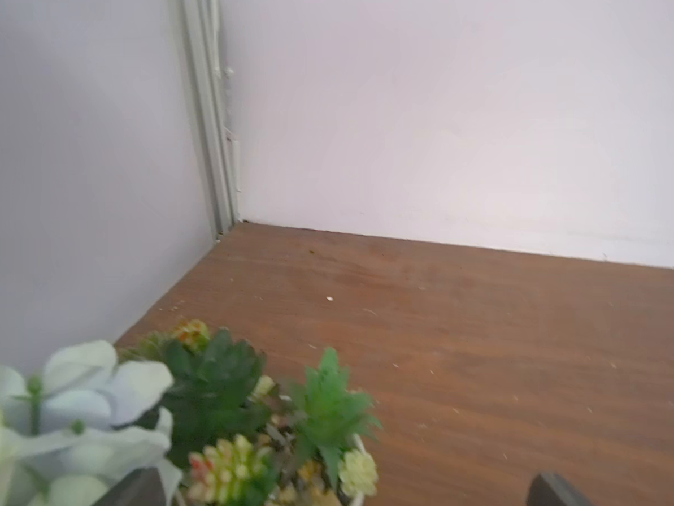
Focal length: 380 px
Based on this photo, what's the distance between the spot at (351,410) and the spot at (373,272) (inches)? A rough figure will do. Around 10 inches
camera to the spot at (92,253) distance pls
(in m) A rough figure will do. Around 0.35 metres
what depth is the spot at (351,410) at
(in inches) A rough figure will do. Around 7 inches
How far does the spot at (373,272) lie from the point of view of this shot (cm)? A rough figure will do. Around 44 centimetres
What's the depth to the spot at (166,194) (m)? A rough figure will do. Around 0.44 metres
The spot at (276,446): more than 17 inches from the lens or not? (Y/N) N
